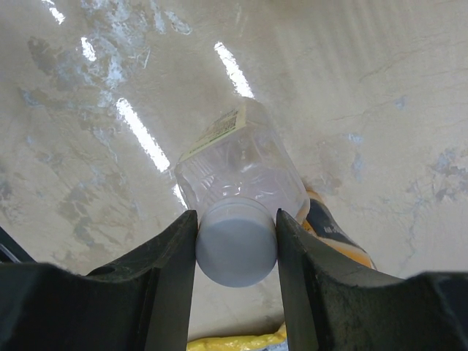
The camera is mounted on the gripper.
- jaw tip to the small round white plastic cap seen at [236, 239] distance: 1.9 cm
